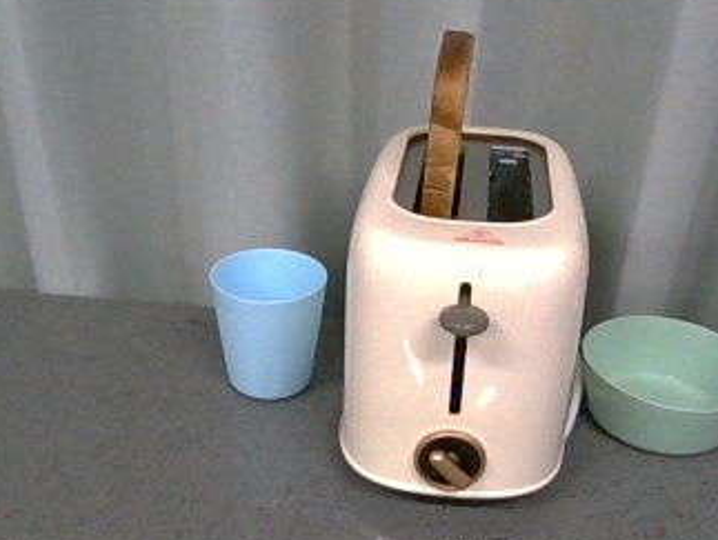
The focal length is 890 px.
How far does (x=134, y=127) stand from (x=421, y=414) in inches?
13.69

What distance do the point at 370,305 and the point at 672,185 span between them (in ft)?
0.953

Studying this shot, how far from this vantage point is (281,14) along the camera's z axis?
615 mm

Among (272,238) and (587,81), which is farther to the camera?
(272,238)

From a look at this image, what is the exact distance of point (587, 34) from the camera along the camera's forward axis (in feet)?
2.057

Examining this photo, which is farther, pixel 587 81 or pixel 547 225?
pixel 587 81

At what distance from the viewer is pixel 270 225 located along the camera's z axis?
678mm

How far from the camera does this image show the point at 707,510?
50.9 centimetres

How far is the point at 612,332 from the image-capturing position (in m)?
0.635

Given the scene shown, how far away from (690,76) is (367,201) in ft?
0.827

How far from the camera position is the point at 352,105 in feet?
2.197

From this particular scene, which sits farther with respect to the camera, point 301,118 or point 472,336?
point 301,118

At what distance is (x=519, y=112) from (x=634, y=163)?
9.0 centimetres

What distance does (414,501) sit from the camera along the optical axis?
20.10 inches

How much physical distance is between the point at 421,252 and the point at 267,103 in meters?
0.241

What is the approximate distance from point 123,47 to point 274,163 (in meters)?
0.133

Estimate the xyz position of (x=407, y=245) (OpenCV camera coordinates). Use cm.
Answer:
(2.4, -1.1, 44.4)

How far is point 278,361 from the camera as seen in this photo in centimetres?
58.1

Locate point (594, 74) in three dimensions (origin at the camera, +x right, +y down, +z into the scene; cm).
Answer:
(16.4, -13.5, 63.5)

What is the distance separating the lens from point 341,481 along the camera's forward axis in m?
0.526

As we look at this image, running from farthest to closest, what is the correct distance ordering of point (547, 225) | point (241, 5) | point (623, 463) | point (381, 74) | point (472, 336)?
point (381, 74)
point (241, 5)
point (623, 463)
point (547, 225)
point (472, 336)

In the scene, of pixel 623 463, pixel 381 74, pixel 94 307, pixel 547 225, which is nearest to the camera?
pixel 547 225

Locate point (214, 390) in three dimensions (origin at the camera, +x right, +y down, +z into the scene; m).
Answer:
(-0.100, 0.083, 0.613)
